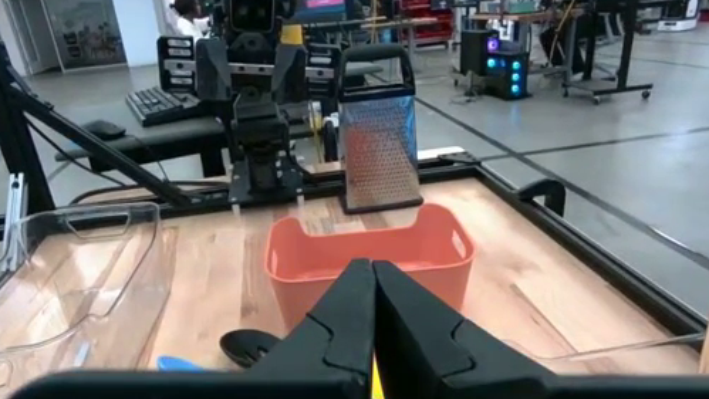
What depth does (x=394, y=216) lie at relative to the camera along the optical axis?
70.9 centimetres

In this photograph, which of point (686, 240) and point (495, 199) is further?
point (686, 240)

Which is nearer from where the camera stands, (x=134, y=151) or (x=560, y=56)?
(x=134, y=151)

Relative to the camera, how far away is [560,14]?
14.038 feet

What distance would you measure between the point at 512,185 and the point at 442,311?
708mm

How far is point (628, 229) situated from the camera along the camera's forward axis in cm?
234.5

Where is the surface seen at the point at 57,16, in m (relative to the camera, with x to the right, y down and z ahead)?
(-3.108, -1.920, 4.659)

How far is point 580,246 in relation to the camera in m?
0.57

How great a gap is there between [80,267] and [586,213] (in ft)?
8.16

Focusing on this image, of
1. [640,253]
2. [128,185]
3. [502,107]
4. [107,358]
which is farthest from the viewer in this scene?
[502,107]

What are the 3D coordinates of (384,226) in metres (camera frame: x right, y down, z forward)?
(0.043, 0.039, 0.681)

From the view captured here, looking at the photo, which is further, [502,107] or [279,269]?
[502,107]

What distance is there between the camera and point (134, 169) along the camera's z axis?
0.71 metres

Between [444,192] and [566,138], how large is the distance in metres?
3.16

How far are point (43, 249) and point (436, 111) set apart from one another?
413.4cm

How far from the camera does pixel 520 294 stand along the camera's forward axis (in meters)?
0.51

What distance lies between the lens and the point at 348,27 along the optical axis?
0.98m

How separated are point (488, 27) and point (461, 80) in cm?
60.6

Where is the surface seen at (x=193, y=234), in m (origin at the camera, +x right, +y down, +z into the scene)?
(-0.241, 0.053, 0.683)

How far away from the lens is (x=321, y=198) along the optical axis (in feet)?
2.58

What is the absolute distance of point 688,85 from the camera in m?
4.70

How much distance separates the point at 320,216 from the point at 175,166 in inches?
17.87

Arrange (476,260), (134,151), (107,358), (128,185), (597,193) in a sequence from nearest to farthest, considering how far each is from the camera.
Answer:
1. (107,358)
2. (476,260)
3. (128,185)
4. (134,151)
5. (597,193)
